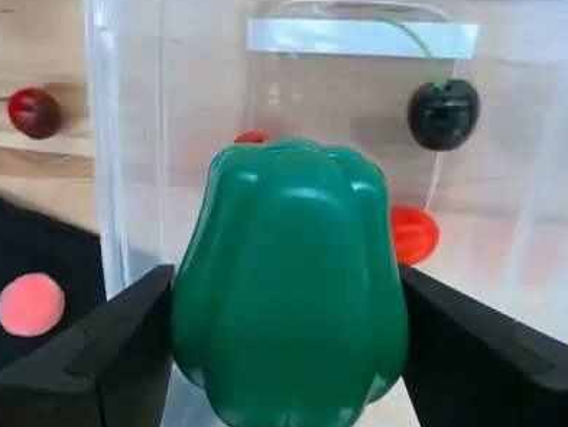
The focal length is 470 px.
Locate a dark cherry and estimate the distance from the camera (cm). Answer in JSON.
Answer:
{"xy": [444, 112], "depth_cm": 16.4}

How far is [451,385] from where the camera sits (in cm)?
8.0

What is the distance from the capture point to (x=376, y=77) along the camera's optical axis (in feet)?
0.61

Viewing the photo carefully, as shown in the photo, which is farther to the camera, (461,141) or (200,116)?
(200,116)

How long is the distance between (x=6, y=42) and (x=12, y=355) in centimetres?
17.3

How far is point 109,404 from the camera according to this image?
63 mm

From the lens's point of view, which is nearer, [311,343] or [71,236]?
[311,343]

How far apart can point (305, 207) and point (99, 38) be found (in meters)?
0.07

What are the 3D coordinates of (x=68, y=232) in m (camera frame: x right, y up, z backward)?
(-0.113, -0.010, -0.237)

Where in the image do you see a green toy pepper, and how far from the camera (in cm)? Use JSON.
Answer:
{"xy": [288, 280], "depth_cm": 7.8}

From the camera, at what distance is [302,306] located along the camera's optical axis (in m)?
0.08

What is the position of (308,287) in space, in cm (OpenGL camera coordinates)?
(0.4, -1.2, -7.9)

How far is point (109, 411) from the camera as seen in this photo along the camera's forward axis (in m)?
0.06

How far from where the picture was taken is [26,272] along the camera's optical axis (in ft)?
0.80

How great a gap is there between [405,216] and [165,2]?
13.0 cm

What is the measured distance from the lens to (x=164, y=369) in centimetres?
8.9

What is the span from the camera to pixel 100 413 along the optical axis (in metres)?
0.06

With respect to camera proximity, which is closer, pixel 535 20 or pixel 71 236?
pixel 535 20

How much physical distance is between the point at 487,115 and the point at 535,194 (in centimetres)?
3.8
